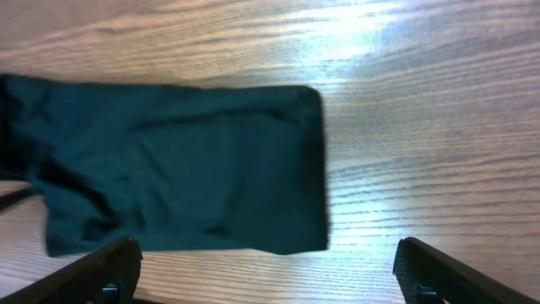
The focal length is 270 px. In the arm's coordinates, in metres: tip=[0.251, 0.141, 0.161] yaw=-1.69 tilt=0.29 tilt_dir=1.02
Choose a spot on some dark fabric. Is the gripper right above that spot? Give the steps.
Dark fabric: at (179, 167)
Spot straight below the gripper: (318, 134)
Offset right in the picture: about -0.153 m
Offset up in the picture: about -0.051 m
Picture right, in the arm's axes = (cos(yaw), sin(yaw)) = (cos(-1.69), sin(-1.69)) = (-0.119, -0.993)
Picture up, in the arm's axes = (-sin(yaw), cos(yaw)) = (0.993, -0.119)
Move = offset right * picture right + offset up * picture up = -0.153 * (-0.119, -0.993) + (-0.051) * (0.993, -0.119) = (-0.032, 0.158) m
Target = tip + move = (0.251, 0.141) + (-0.032, 0.158) = (0.219, 0.299) m
Length of the move = sqrt((-0.032)^2 + 0.158^2) = 0.161 m
Lined up (within 0.02 m)? 0.161 >= 0.02, so no
